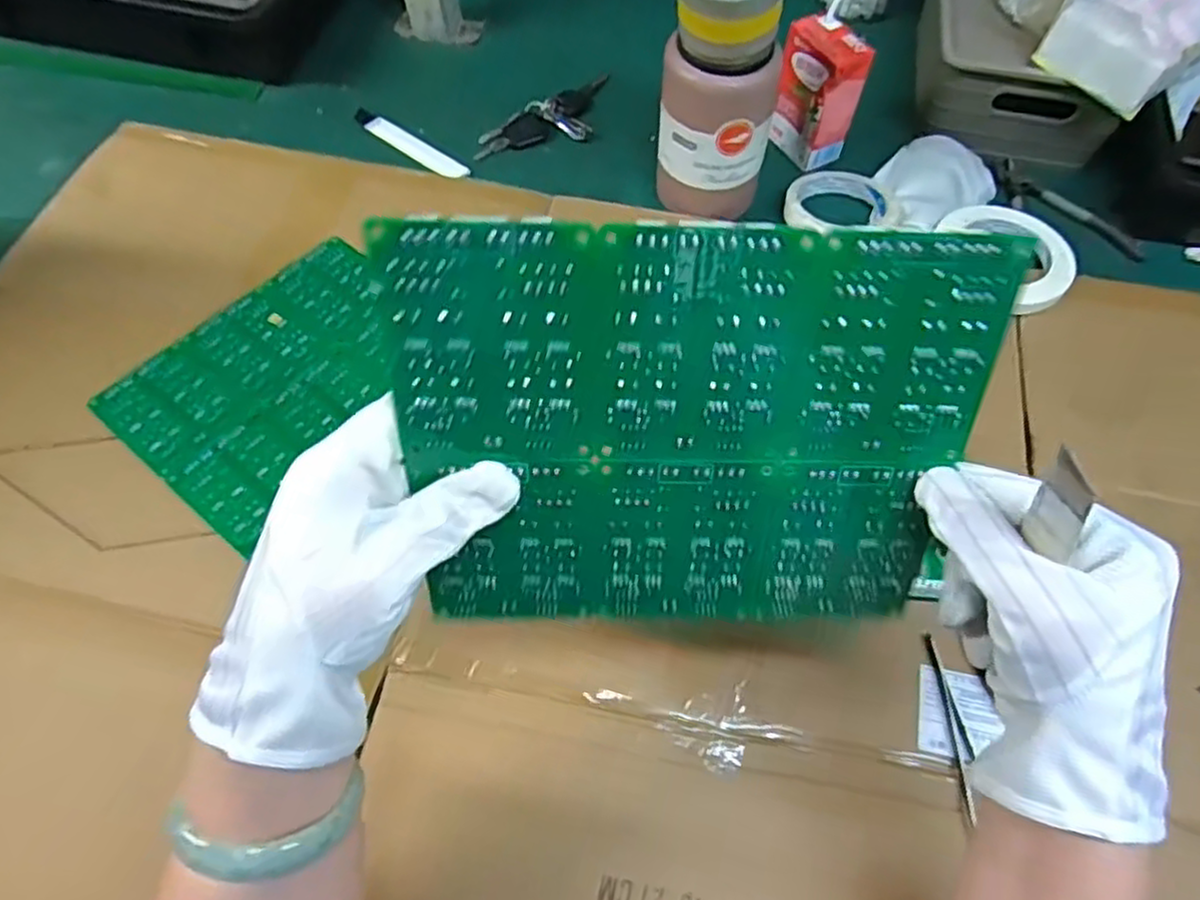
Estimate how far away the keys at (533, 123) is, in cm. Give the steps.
Edge pixels: (473, 158), (608, 75)
Physical size ≈ 15.1 cm
Size in the image = √((608 − 473)² + (158 − 75)²) = 158 px
Focal length ≈ 720 px
Distance = focal length × physical size / size in the image = 720 × 15.1 / 158 = 68.8 cm
